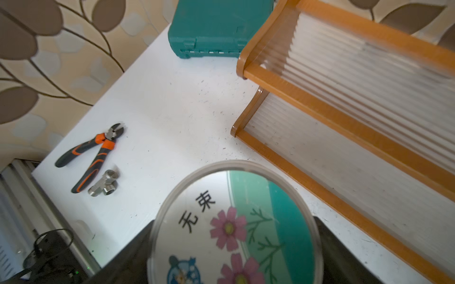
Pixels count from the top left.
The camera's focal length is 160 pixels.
Q1. How much is the width of the metal fitting?
A1. 3.6 cm

Q2. I'd like the distance from the camera to the metal fitting.
A2. 32.9 cm

